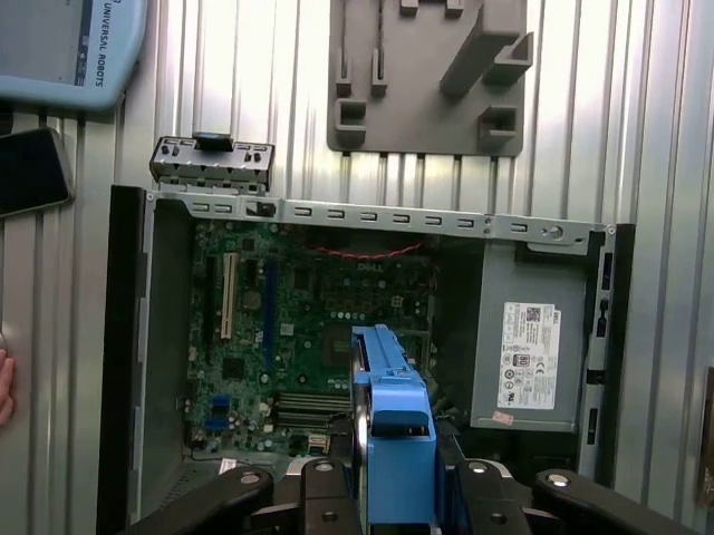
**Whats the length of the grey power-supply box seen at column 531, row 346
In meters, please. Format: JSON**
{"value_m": 0.121}

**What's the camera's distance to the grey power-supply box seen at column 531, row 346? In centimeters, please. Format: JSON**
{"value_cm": 31.9}

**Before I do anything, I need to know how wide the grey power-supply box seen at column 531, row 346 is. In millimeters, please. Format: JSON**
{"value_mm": 77}

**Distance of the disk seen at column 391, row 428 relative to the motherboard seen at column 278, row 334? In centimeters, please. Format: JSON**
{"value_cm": 33.0}

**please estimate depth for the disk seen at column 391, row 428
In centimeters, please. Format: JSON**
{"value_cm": 13.7}

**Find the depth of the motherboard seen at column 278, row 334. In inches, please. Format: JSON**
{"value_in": 17.9}

